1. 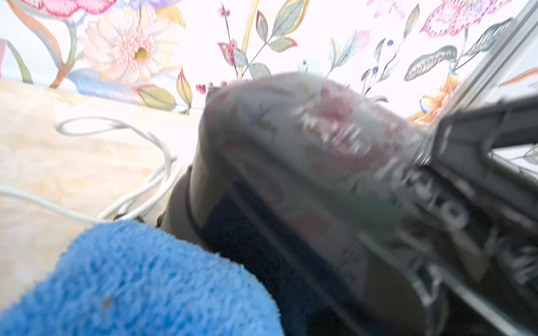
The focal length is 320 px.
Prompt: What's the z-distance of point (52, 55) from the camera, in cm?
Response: 44.4

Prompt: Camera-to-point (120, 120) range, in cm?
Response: 44.6

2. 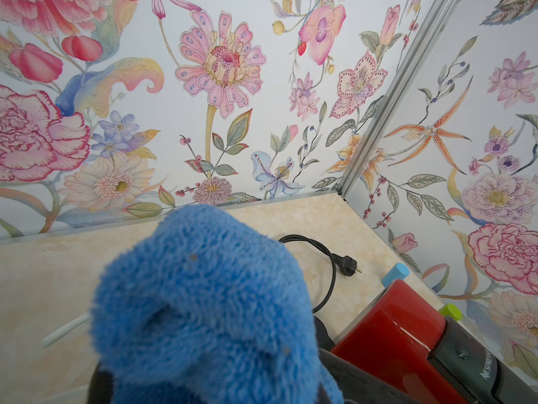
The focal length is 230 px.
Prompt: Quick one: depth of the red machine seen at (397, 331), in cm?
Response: 21.7

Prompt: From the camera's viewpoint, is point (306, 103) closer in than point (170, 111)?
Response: no

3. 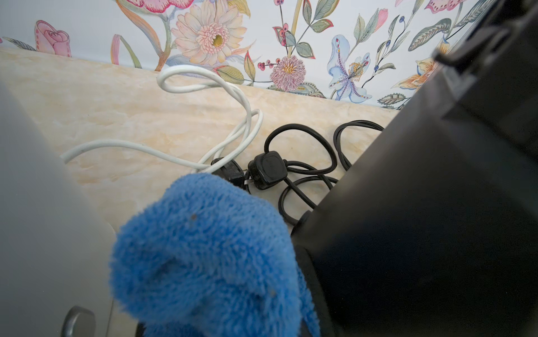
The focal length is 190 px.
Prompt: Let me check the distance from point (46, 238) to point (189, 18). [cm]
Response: 38.4

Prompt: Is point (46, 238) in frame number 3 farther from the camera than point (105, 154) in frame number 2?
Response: no

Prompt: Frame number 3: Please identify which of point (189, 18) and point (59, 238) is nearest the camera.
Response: point (59, 238)

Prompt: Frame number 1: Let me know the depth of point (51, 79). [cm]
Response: 46.3

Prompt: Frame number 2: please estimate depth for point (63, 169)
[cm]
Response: 35.8

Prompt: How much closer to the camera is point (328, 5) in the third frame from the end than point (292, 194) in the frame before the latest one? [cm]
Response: 16.4

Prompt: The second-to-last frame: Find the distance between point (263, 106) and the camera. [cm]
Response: 45.7

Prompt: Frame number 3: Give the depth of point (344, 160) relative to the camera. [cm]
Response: 32.5

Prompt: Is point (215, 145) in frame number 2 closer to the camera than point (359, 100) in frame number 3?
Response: yes

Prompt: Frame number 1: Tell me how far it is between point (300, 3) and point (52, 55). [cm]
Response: 37.1

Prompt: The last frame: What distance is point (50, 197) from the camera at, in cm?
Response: 9.3

